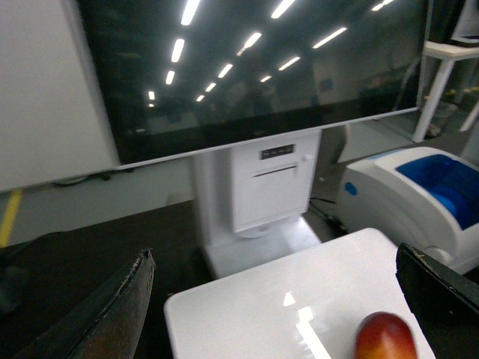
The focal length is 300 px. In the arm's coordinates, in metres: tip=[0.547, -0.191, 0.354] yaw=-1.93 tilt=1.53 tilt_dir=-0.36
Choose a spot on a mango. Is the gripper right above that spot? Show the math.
Mango: at (385, 339)
Spot straight below the gripper: below the image
Error right in the image ≈ 0.133 m
Error up in the image ≈ 0.095 m
Image right, in the arm's axes = (cos(yaw), sin(yaw)) = (cos(-1.93), sin(-1.93)) = (-0.352, -0.936)
Image up, in the arm's axes = (-sin(yaw), cos(yaw)) = (0.936, -0.352)
Move = error right × image right + error up × image up = 0.133 × (-0.352, -0.936) + 0.095 × (0.936, -0.352) = (0.042, -0.158) m
Goal = tip + move = (0.547, -0.191) + (0.042, -0.158) = (0.589, -0.349) m
Distance to move = √(0.042² + (-0.158)²) = 0.163 m
Lined up (within 0.02 m)? 0.163 ≥ 0.02, so no
